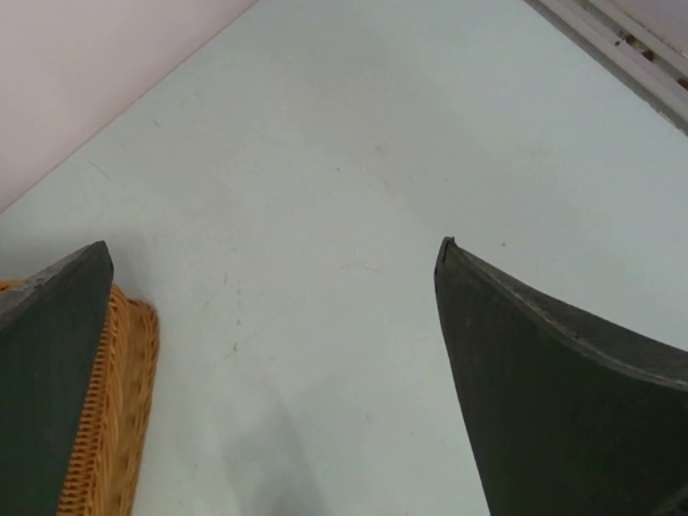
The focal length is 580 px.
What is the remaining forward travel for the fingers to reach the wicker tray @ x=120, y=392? Approx. 82 millimetres.
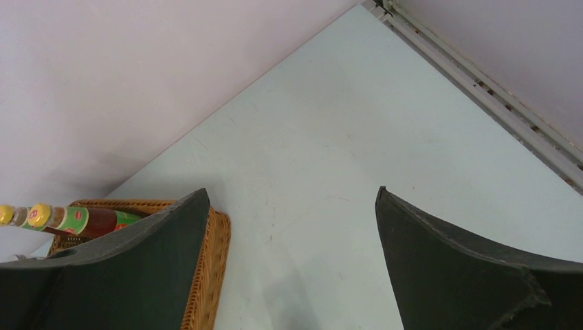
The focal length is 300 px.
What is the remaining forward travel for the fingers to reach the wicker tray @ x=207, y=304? Approx. 34 millimetres.
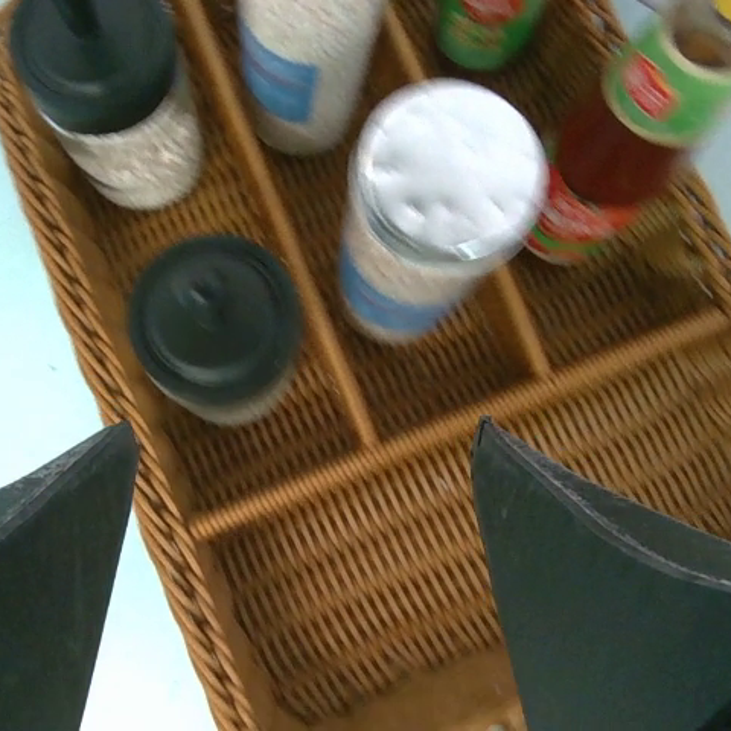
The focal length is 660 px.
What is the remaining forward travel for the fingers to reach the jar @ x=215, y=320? Approx. 78 millimetres.
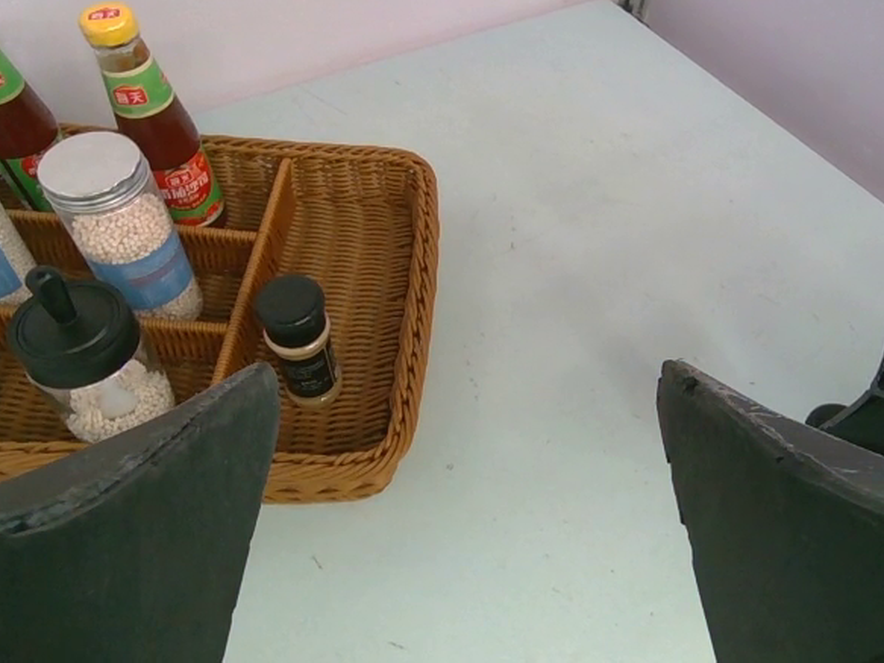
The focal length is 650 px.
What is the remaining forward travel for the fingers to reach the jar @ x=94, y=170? Approx. 219 millimetres.
